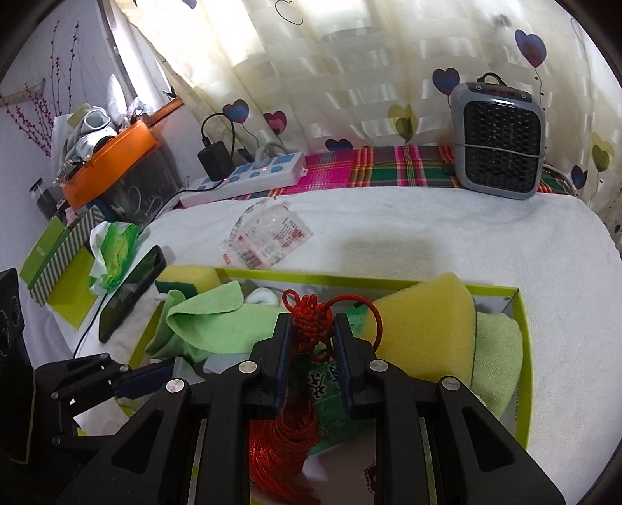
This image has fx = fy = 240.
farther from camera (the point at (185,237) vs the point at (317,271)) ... point at (185,237)
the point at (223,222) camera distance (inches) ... 11.7
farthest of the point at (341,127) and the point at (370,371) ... point at (341,127)
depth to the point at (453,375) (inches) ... 2.7
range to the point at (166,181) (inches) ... 19.2
